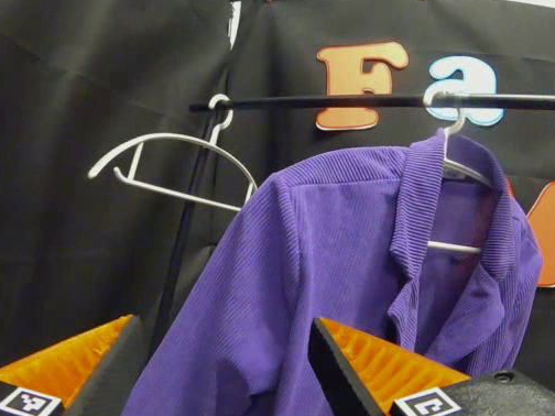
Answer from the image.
Query: Camera distance of point [271, 405]?
Result: approximately 28.5 cm
Query: Report the depth value at point [34, 298].
Result: approximately 45.4 cm
Query: checking depth order, point [332, 184] or point [343, 4] nearer the camera?
Result: point [332, 184]
Query: Find the depth of point [431, 336].
Result: approximately 34.8 cm
